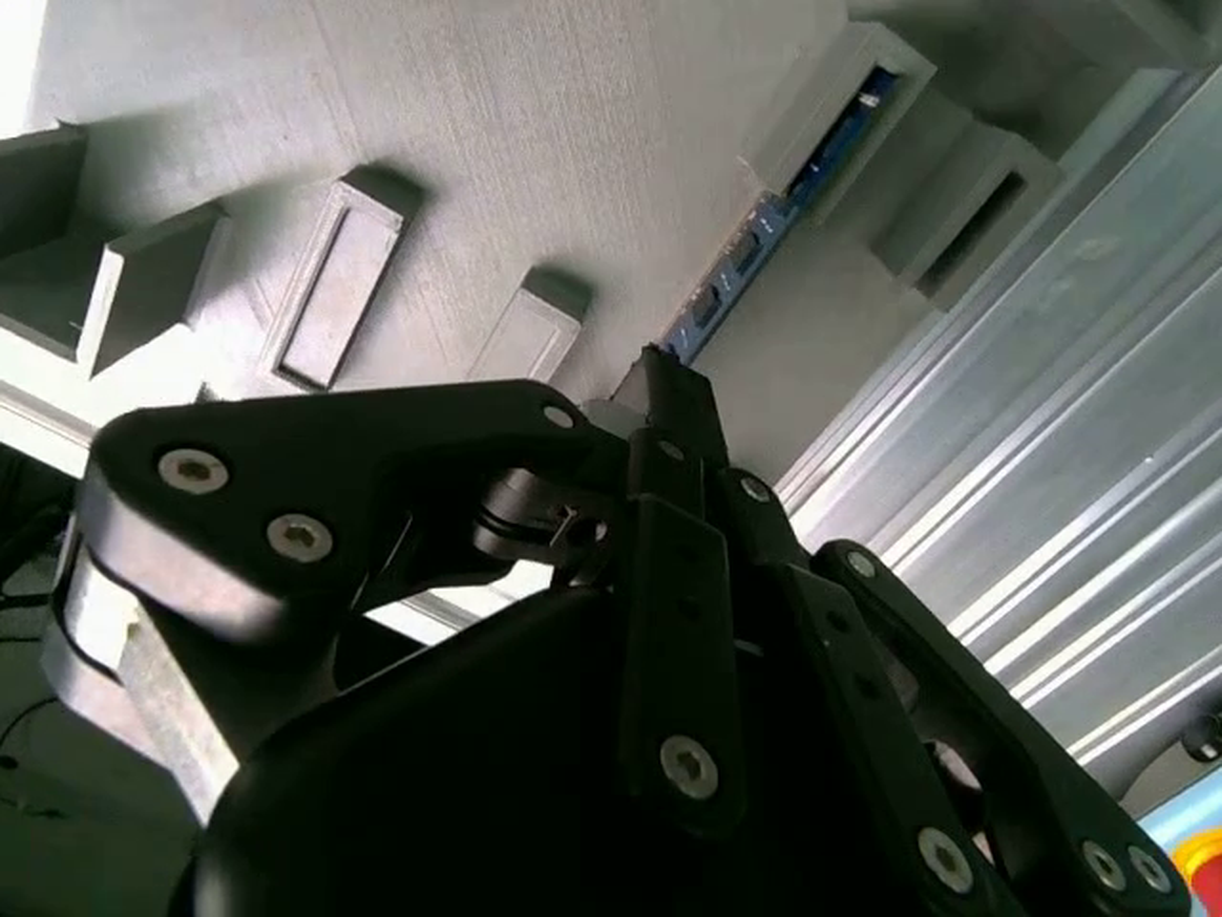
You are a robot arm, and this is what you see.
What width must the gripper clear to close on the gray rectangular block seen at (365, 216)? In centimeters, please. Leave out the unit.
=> 1.9
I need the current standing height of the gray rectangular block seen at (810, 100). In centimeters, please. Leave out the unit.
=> 2.8
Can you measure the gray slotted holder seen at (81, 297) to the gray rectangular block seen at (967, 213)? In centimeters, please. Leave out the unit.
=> 19.7
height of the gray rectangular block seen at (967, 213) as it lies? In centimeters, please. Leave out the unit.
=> 2.8
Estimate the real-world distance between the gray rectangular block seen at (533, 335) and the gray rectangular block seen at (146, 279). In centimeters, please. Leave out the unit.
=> 8.6
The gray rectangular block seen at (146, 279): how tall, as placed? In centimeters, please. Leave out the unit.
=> 3.6
